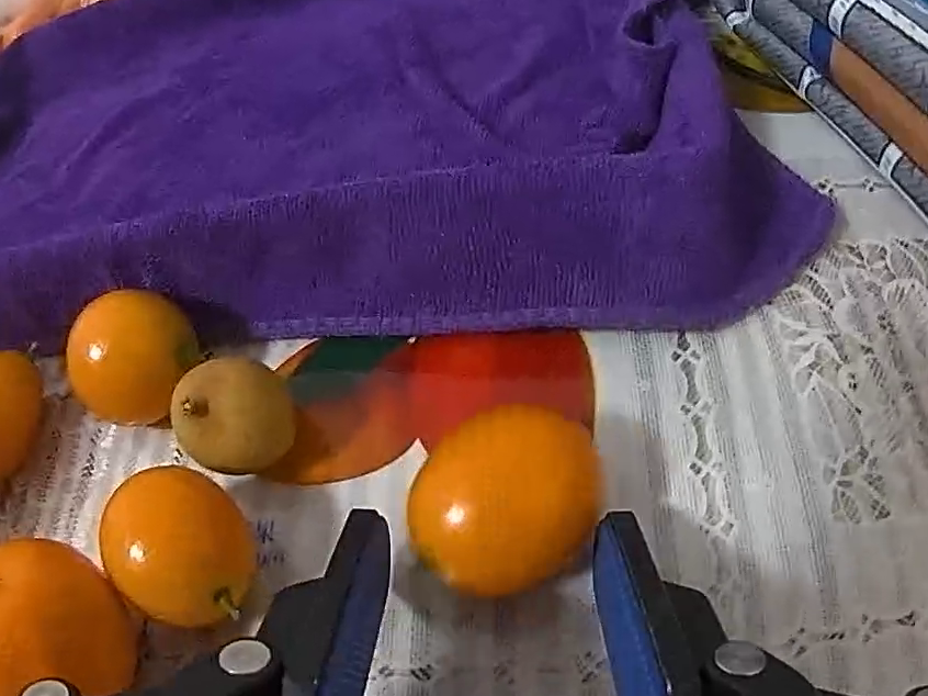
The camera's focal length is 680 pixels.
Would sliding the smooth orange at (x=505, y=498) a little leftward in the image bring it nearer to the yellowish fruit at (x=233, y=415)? yes
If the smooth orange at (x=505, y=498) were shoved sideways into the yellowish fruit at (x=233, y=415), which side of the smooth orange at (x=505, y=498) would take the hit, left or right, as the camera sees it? left
